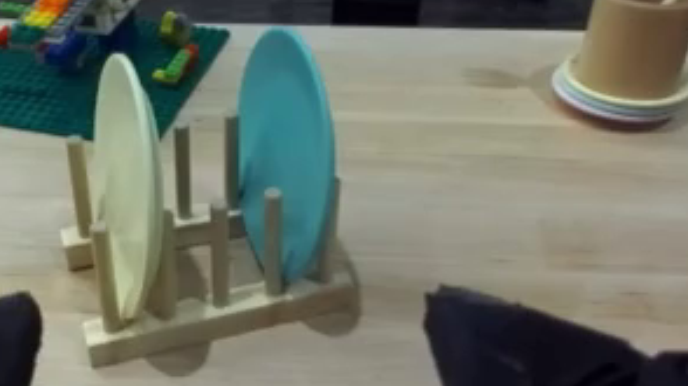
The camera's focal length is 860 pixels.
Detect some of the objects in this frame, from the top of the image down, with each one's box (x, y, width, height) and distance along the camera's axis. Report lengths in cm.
1. blue plate: [239, 28, 98, 255], 37.8 cm
2. cream plate: [91, 54, 73, 266], 35.4 cm

